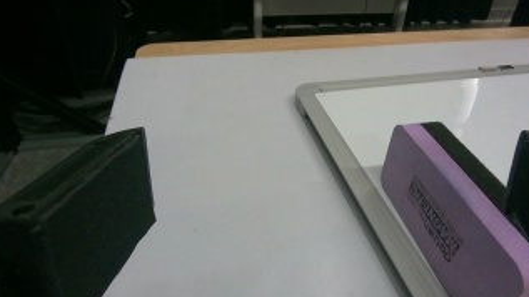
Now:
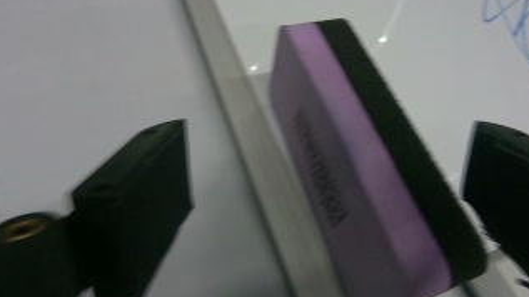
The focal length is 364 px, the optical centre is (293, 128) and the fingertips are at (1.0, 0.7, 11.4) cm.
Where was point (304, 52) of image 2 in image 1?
[417, 139]
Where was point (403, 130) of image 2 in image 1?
[495, 185]
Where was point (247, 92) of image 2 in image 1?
[364, 177]
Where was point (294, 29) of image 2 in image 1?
[406, 127]
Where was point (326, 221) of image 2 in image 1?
[441, 259]
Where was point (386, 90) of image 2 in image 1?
[478, 162]
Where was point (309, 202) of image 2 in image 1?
[424, 253]
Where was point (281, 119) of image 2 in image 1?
[391, 195]
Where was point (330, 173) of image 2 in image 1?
[443, 217]
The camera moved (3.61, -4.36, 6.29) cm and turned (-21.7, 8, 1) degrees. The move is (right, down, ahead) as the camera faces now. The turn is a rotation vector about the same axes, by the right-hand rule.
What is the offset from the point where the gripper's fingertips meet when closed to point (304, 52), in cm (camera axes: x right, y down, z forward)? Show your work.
Match in image 1: (417, 139)
Lens distortion: small
With the camera's turn undone = (417, 139) rotated by (21.7, -8, -1) degrees = (367, -4)
Parallax in x = 367 - 304 = 63 px
Pixels from centre = 367 - 293 = 74 px
Depth = (focal length · move right - pixels from centre · move ahead) / parallax = (364 · 3.61 - 74 · 6.29) / 63 = (1314.04 - 465.46) / 63 = 848.58 / 63 = 13.5 cm
Right of the camera = (x - centre x) · depth / focal length = (304 - 293) · 13.5 / 364 = 0.4 cm
Down from the camera = (y - centre y) · depth / focal length = (52 - 128) · 13.5 / 364 = -2.8 cm
From the fingertips = (right, down, depth) - fingertips = (0.4, -2.8, 13.5) - (1.0, 0.7, 11.4) = (-0.6, -3.5, 2.1) cm
Between the fingers? no
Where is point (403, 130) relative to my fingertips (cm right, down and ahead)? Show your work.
Match in image 1: (495, 185)
Lens distortion: small
With the camera's turn undone = (495, 185) rotated by (21.7, -8, -1) degrees = (435, 43)
Parallax in y = 43 - 130 = -87 px
Pixels from centre = 43 - 128 = -85 px
Depth = (focal length · move down - pixels from centre · move ahead) / parallax = (364 · (-4.36) - (-85) · 6.29) / (-87) = (-1587.04 - (-534.65)) / (-87) = -1052.39 / (-87) = 12.1 cm
Right of the camera = (x - centre x) · depth / focal length = (403 - 293) · 12.1 / 364 = 3.7 cm
Down from the camera = (y - centre y) · depth / focal length = (130 - 128) · 12.1 / 364 = 0.1 cm
From the fingertips = (right, down, depth) - fingertips = (3.7, 0.1, 12.1) - (1.0, 0.7, 11.4) = (2.7, -0.6, 0.7) cm
Between the fingers? maybe
